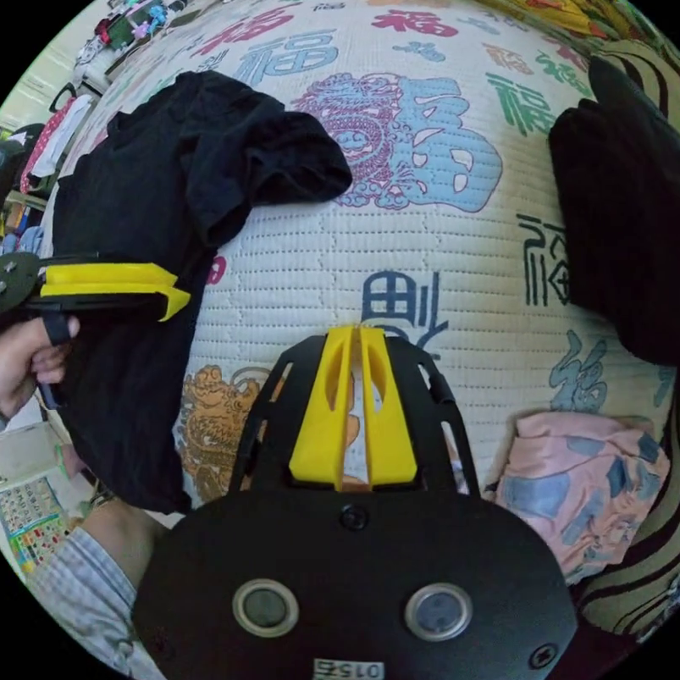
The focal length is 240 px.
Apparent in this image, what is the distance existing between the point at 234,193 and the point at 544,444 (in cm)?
28.7

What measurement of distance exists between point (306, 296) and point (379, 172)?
10.9cm

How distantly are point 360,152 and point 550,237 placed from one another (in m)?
0.17

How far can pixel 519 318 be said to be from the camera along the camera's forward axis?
0.472 feet

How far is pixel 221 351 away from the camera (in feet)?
0.59

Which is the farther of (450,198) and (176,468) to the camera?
(176,468)

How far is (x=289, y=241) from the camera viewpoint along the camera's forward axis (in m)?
0.16

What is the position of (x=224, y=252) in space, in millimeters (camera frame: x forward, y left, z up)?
(174, 94, 69)

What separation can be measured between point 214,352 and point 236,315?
37 mm

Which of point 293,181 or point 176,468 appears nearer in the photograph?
point 293,181

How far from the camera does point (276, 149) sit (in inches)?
5.92

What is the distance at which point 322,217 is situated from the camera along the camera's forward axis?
0.522 feet

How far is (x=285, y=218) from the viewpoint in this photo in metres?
0.16

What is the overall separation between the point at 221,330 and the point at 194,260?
60 mm

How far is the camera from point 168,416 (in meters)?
0.18

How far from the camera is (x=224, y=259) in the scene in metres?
0.17

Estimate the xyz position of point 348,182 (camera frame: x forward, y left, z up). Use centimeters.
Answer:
(15.3, -0.5, 11.5)

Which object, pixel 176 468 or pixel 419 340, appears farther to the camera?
pixel 176 468

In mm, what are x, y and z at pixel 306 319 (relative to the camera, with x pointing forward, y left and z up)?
(165, 24, 14)

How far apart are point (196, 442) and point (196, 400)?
0.144ft

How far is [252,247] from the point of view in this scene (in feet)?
0.55
